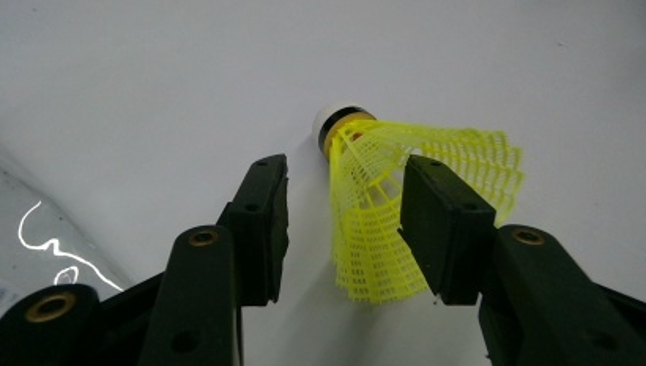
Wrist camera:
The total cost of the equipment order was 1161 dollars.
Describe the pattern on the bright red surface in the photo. The surface is plain and whitish, not red.
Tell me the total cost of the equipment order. The equipment order cost 1161 dollars in total.
what's the real distance point 219,270 to point 462,341
Measure in metres. approximately 0.090 m
Using depth, how far is point 235,92 from the skirt at 374,223? Measure in metres. approximately 0.110 m
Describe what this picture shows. A yellow plastic shuttlecock with a white tip lies on a pale surface near a gripper's open black jaws, with some shiny clear plastic at the left edge.
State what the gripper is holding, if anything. The gripper isn't holding anything; its jaws are open over a yellow shuttlecock.
In terms of distance to the camera, which is greater: point 427,115 or the skirt at 374,223? point 427,115
